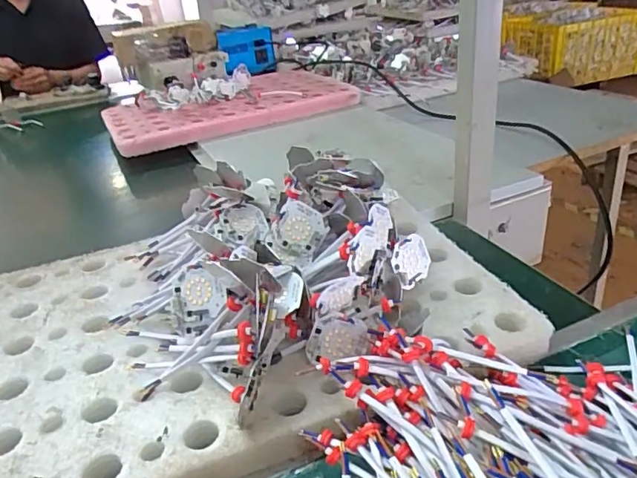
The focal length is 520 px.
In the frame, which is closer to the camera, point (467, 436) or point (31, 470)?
point (467, 436)

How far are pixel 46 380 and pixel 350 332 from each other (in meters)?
0.269

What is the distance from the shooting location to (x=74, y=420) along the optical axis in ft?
1.356

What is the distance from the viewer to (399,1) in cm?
230.0

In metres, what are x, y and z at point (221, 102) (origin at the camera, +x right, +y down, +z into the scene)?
(-0.226, -0.319, 1.216)

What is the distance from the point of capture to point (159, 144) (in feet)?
3.495

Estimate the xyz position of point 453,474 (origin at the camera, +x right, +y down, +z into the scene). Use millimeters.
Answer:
(81, 141, 312)

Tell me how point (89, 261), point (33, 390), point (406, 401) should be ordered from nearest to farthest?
point (406, 401)
point (33, 390)
point (89, 261)

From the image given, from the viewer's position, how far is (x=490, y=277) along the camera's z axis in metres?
0.522

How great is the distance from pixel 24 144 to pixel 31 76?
23.2 centimetres

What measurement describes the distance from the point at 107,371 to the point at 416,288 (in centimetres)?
29.5

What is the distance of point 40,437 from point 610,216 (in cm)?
126.0

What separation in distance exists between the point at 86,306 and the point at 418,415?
1.231 feet

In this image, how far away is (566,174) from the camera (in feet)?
8.188

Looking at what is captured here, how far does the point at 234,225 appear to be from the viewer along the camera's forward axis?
52.0cm

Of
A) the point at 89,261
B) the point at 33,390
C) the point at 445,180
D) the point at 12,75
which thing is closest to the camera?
the point at 33,390

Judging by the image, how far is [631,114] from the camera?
103.8 cm

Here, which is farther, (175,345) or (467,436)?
(175,345)

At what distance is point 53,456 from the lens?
382mm

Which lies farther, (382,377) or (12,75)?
(12,75)

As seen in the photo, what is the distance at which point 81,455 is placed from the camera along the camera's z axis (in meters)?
0.384

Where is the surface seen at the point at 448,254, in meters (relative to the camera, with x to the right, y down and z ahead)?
(0.141, 0.017, 0.566)

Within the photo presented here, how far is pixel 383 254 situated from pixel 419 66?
1063mm
